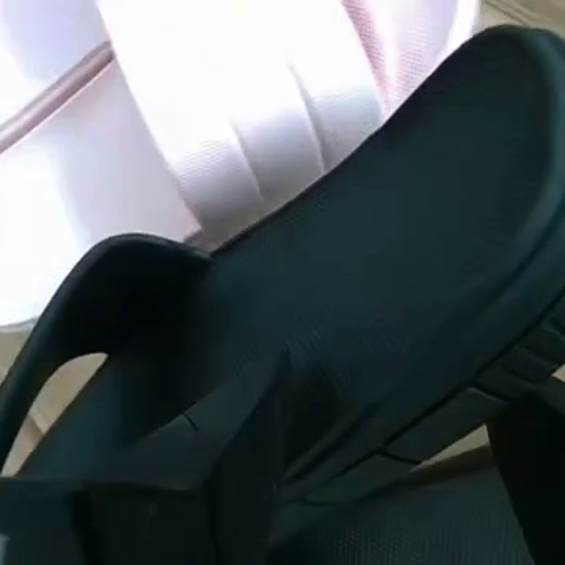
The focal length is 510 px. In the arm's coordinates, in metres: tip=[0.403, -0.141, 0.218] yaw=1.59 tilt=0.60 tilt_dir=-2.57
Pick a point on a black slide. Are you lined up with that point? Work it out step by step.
Black slide: at (429, 269)
Going straight down, the gripper lands at: (393, 369)
Error right in the picture ≈ 0.010 m
Error up in the picture ≈ 0.020 m
Picture right, in the arm's axes = (cos(yaw), sin(yaw)) = (cos(1.59), sin(1.59)) = (-0.019, 1.000)
Picture up, in the arm's axes = (-sin(yaw), cos(yaw)) = (-1.000, -0.019)
Move = error right · picture right + error up · picture up = 0.010 · (-0.019, 1.000) + 0.020 · (-1.000, -0.019) = (-0.020, 0.010) m
Target = tip + move = (0.403, -0.141) + (-0.020, 0.010) = (0.383, -0.131) m
Distance to move = √((-0.020)² + 0.010²) = 0.022 m
Lined up (within 0.02 m)? 0.022 ≥ 0.02, so no
